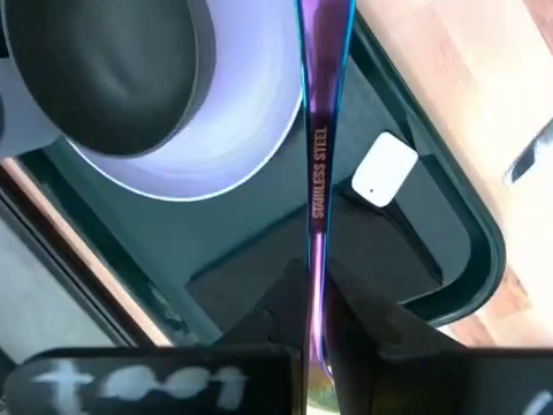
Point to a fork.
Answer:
(318,137)

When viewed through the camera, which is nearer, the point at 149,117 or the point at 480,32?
the point at 480,32

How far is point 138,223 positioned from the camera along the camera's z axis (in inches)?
15.79

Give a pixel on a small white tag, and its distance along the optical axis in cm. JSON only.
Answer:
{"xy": [383, 183], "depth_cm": 28.8}

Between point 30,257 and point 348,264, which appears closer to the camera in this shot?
point 348,264

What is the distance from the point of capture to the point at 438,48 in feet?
0.835

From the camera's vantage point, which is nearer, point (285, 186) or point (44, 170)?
point (285, 186)

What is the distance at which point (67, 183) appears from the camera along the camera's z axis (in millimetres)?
411

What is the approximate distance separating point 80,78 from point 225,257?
201mm

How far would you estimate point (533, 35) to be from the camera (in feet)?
0.769

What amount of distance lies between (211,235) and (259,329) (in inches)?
12.51

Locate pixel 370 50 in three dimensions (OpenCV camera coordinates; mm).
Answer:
(66, -110, 259)

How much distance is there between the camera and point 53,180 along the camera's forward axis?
0.407m

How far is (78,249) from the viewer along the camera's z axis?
1.491 feet

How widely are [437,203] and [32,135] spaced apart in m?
0.361

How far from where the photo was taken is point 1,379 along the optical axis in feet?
7.190

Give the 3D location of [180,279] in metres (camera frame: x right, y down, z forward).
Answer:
(-0.106, 0.080, 0.414)

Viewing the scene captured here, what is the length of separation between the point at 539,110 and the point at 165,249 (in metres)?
0.355

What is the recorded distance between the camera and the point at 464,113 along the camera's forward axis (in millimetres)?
264
